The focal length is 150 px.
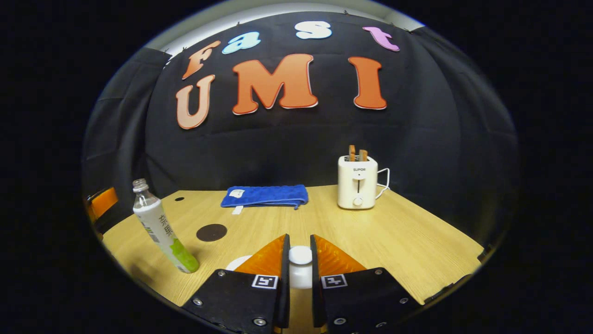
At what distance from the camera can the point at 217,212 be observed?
18.51 inches

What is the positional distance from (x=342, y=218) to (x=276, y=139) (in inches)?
17.60

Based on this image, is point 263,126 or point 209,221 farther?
point 263,126

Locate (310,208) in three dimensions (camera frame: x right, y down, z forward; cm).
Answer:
(4.4, 14.2, 47.4)

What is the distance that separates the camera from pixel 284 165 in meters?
0.663

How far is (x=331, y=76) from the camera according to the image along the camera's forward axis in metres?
0.521

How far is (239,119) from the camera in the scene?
60.4cm

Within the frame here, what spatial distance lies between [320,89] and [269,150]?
1.246 feet

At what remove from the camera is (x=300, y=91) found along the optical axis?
1.812ft

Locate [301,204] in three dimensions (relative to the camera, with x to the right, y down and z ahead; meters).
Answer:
(0.016, 0.133, 0.513)

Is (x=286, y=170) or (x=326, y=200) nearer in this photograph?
(x=326, y=200)

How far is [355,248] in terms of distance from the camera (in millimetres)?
249

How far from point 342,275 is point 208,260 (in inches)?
11.86

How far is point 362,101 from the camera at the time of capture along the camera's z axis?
545 millimetres

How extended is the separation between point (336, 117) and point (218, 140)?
0.557 m

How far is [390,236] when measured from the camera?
0.259m

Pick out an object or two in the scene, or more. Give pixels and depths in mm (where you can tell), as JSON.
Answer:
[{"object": "teacup lid", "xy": [300, 257]}, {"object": "folded blue towel", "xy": [264, 196], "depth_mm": 549}, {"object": "water bottle", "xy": [160, 227]}, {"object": "table", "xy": [407, 236], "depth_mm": 235}, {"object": "white toaster", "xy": [356, 182], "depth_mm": 404}, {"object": "dark round coaster", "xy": [211, 232], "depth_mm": 334}]

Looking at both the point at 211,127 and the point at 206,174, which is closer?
the point at 211,127
